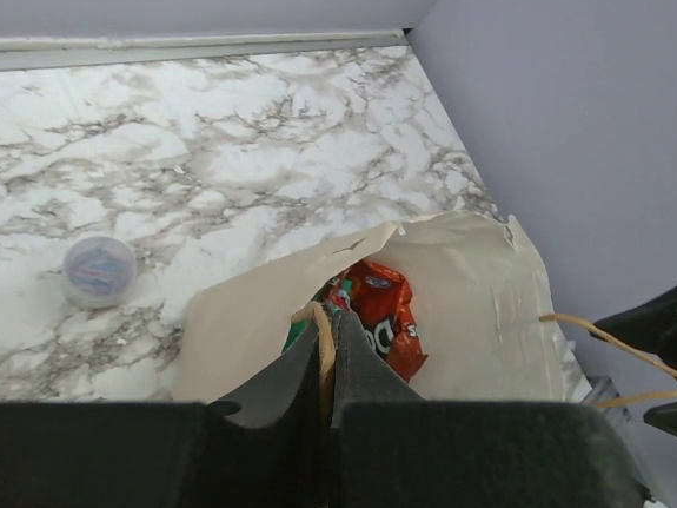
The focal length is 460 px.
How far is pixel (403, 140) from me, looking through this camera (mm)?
It's roughly 756 mm from the lens.
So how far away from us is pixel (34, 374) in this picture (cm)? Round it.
41 cm or so.
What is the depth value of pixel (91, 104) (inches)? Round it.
20 in, roughly.
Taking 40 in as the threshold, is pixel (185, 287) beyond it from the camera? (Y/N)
N.
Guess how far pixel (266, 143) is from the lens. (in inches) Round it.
It's about 24 in away.
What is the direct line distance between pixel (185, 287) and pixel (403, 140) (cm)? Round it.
Looks like 43 cm.
